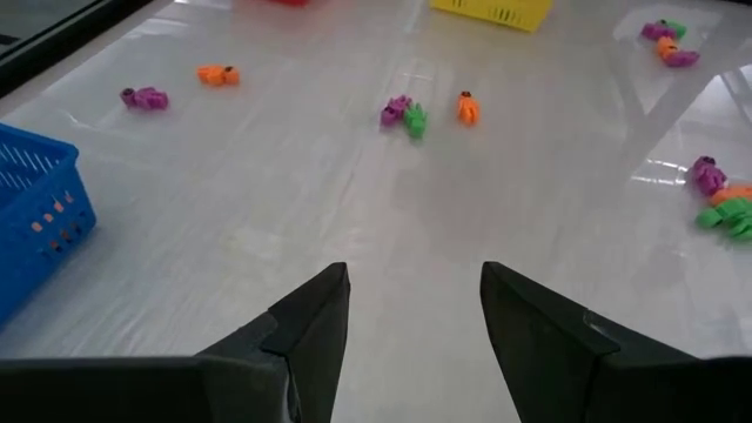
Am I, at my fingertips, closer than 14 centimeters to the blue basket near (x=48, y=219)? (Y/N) N
